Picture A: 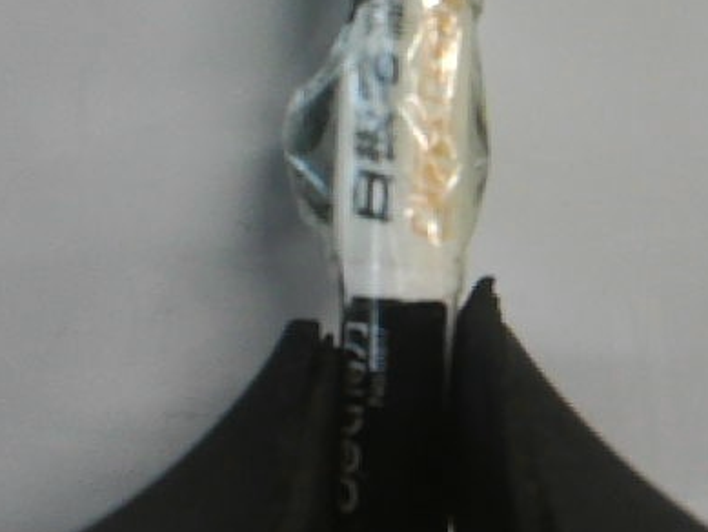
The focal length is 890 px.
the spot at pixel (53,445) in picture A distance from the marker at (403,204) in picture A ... 3.2 in.
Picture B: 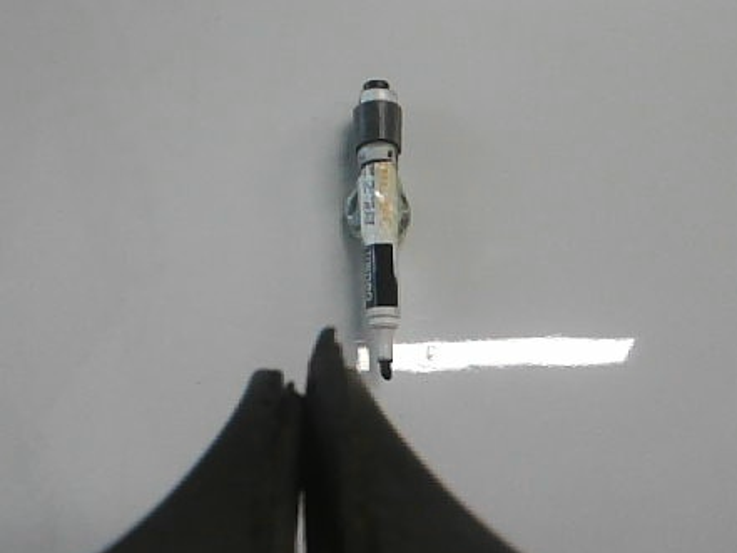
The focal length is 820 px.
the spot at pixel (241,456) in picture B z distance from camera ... 3.8 in.
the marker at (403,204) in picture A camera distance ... 4.1 in.
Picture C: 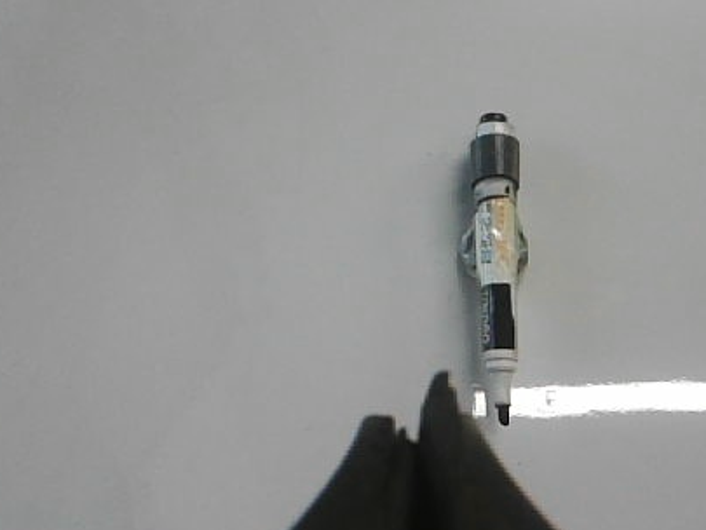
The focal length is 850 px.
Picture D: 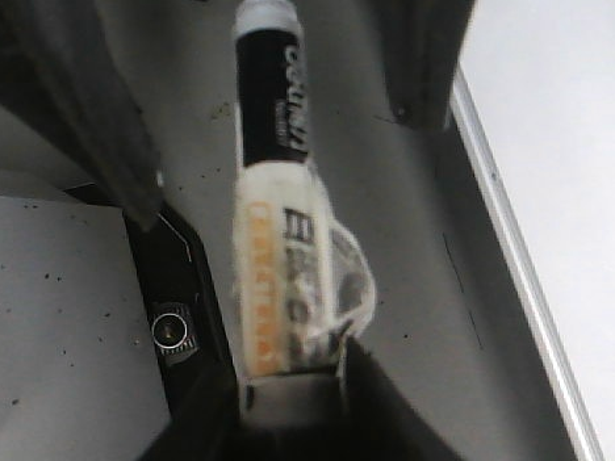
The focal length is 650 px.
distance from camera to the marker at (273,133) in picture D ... 4.9 in.
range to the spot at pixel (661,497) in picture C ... 13.8 in.
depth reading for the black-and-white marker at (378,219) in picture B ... 13.9 in.
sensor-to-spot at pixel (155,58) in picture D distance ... 47.0 in.
